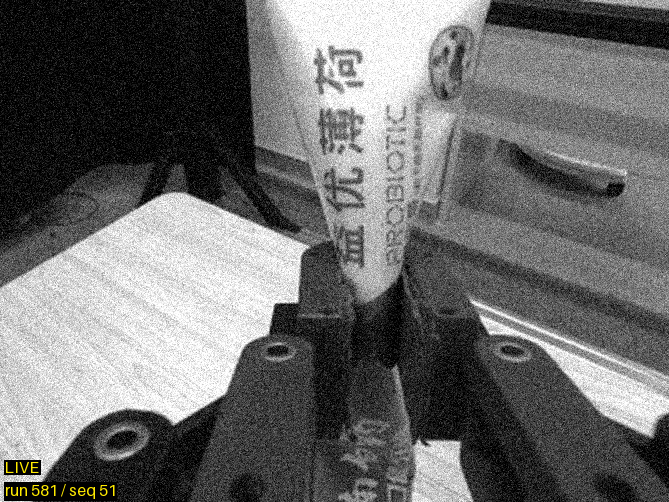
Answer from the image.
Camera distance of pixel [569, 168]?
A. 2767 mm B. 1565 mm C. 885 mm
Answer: B.
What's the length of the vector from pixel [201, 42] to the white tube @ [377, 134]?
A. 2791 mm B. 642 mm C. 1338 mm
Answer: C.
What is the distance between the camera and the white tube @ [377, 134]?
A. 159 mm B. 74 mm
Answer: B.
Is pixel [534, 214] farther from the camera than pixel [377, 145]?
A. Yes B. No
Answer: A.
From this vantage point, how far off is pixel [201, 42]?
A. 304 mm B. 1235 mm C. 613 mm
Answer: B.
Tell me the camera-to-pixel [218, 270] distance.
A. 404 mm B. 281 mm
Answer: A.
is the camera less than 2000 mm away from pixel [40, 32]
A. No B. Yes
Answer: B.
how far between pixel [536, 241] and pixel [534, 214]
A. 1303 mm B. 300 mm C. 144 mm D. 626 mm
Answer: C.
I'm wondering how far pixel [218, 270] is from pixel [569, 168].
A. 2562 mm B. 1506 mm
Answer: B.
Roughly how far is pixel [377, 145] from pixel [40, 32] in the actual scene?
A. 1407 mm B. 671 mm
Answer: A.
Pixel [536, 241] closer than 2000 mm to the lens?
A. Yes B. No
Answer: A.
